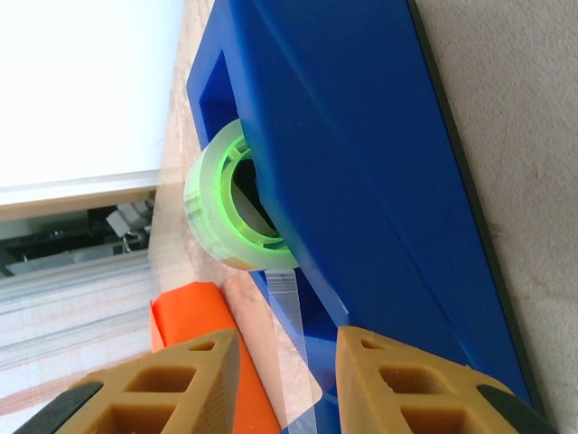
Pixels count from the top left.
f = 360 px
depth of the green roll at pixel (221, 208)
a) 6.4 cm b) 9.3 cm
b)

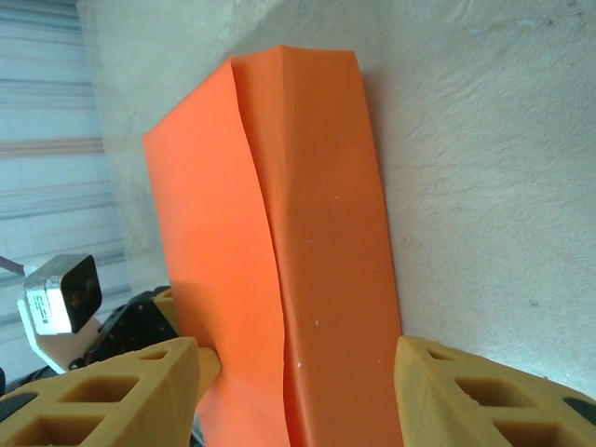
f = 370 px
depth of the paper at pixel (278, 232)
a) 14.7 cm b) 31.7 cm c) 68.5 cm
a)

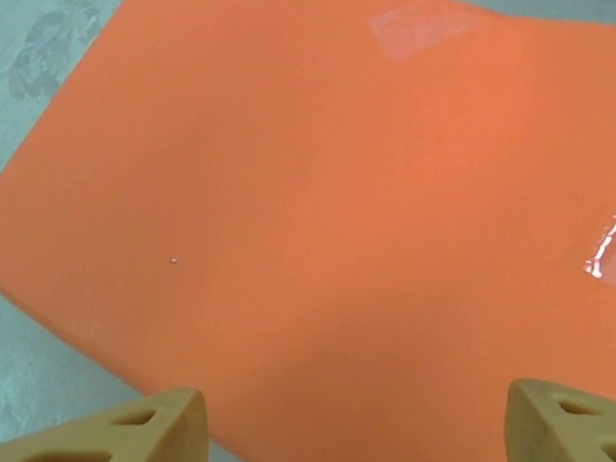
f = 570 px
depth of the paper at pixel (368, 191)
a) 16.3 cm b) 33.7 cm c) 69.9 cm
a)

